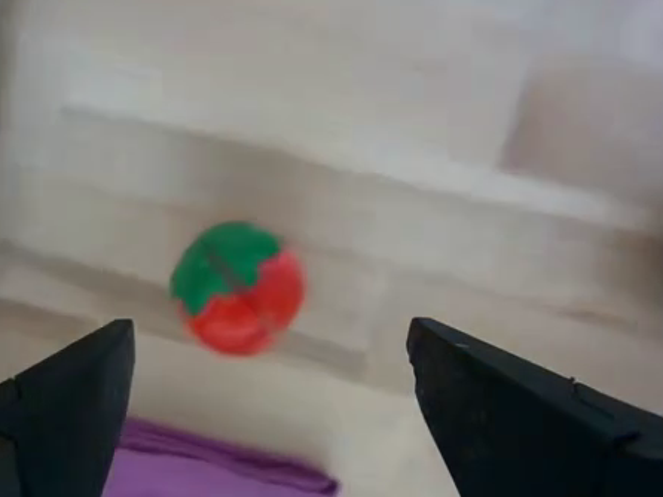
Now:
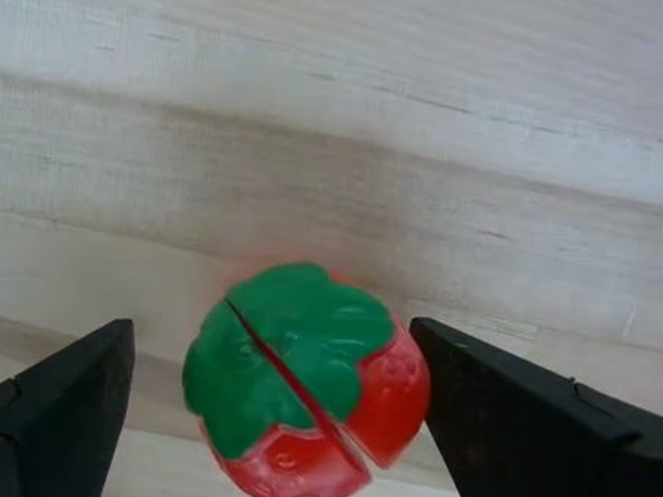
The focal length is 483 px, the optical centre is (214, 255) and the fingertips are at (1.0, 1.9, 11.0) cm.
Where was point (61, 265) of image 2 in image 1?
[99, 221]
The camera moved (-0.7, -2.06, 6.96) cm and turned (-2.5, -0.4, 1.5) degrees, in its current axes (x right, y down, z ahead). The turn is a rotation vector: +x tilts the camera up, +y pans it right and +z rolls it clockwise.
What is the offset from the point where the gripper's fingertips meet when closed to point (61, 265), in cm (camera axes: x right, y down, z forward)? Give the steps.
Match in image 1: (99, 221)
Lens distortion: small
Corrected for the turn = (99, 221) rotated by (2.5, 0.4, -1.5) degrees = (101, 203)
Parallax in y = 203 - 265 = -62 px
Pixels from centre = 203 - 255 = -52 px
Depth = (focal length * move down - pixels from centre * move ahead) / parallax = (483 * (-2.06) - (-52) * 6.96) / (-62) = (-994.98 - (-361.92)) / (-62) = -633.06 / (-62) = 10.2 cm
Right of the camera = (x - centre x) * depth / focal length = (61 - 214) * 10.2 / 483 = -3.2 cm
Down from the camera = (y - centre y) * depth / focal length = (265 - 255) * 10.2 / 483 = 0.2 cm
From the fingertips = (right, down, depth) - fingertips = (-3.2, 0.2, 10.2) - (1.0, 1.9, 11.0) = (-4.2, -1.7, -0.8) cm
Would the fingertips close on that exact spot? no
